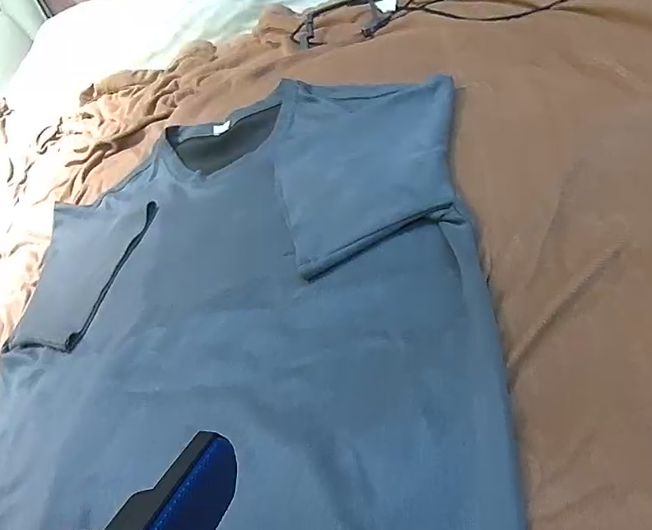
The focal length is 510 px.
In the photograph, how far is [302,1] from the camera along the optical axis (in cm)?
99.8

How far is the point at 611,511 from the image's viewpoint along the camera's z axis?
25.3 cm

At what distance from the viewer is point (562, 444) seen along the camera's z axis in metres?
0.294

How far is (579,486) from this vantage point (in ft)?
0.893

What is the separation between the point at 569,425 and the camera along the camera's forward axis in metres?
0.300

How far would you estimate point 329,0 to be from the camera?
972mm

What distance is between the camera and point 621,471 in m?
0.265

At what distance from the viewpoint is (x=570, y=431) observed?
11.67 inches
